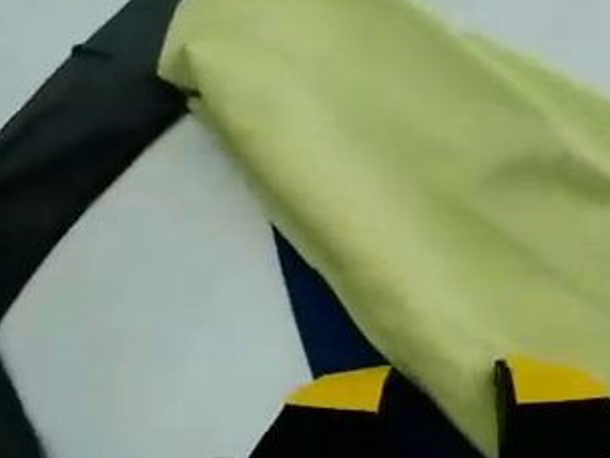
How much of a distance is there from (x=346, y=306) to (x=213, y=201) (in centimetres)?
7.4

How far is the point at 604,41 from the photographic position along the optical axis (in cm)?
20.5

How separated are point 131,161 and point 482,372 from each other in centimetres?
18.0

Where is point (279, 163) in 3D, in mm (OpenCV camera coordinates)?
(-10, -24, 158)

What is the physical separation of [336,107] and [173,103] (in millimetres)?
90

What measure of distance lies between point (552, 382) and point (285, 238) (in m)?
0.104

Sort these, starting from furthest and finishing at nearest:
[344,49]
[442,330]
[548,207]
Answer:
[344,49], [548,207], [442,330]

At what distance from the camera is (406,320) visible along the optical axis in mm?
122

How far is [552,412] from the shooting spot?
0.069m

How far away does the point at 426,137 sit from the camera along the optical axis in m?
0.167

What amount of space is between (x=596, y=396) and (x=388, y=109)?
0.464 feet

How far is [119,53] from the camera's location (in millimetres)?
250

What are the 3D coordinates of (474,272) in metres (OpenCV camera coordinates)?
(0.057, 0.016, 0.137)

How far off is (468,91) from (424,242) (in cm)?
8.0

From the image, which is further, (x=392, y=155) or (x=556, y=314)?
(x=392, y=155)

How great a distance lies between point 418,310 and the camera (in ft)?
0.398

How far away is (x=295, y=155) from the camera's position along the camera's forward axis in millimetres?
158

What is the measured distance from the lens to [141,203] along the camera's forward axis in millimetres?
184

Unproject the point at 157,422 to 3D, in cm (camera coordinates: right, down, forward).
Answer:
(-5.7, 6.7, 13.3)

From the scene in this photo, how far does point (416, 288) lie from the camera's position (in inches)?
4.93

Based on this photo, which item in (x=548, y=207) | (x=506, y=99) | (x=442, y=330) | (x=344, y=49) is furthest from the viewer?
(x=344, y=49)

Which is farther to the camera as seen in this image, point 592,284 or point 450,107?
point 450,107

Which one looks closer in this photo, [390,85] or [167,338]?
[167,338]
